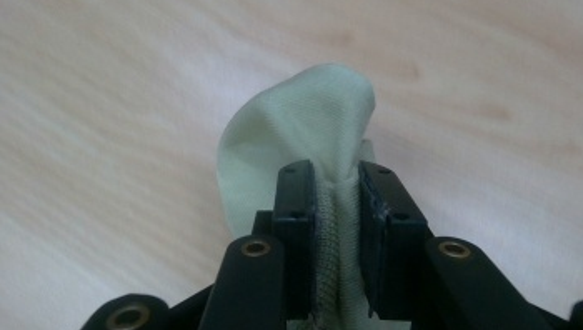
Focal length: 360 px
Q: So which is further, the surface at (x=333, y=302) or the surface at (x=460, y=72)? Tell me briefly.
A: The surface at (x=460, y=72), I'd say.
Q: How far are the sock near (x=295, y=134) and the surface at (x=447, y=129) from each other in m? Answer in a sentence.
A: My estimate is 0.114 metres.
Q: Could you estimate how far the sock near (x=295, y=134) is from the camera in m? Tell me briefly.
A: About 0.098 metres.
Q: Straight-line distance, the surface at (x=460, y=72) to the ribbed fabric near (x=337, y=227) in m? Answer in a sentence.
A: It comes to 0.146 metres.
